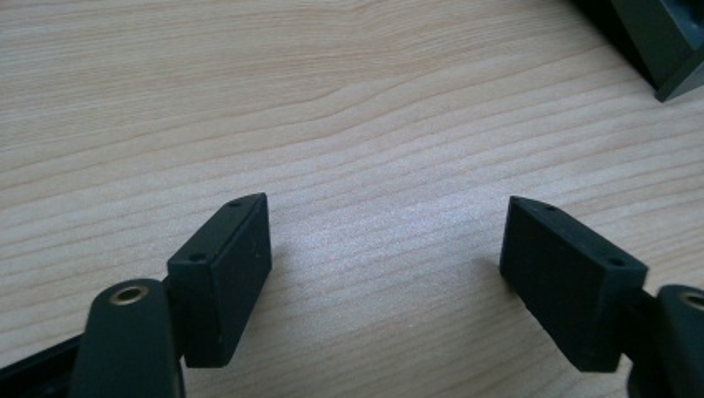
Q1. Work out how far pixel x=510, y=103 is from the camera's viewpoint. Reply in plain English.
A1. 14.2 cm from the camera.

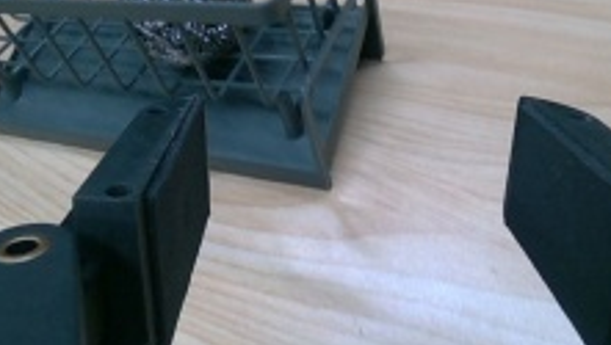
Q2. Work out how far pixel x=283, y=274 is from the camera's viewpoint. Reply in plain English.
A2. 25.9 cm from the camera.

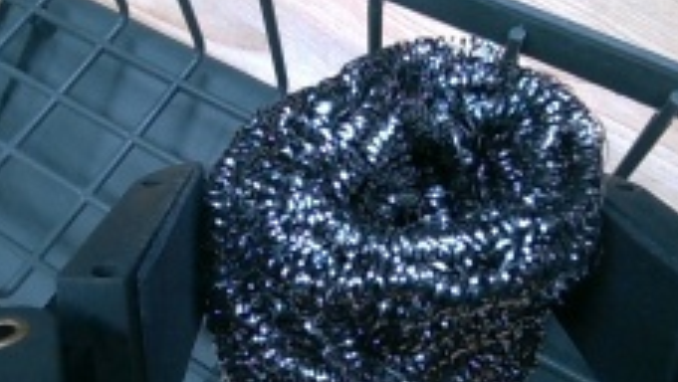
Q3. Work out how far pixel x=362, y=198 is from the camera's viewpoint. Reply in plain English.
A3. 8.3 cm from the camera.

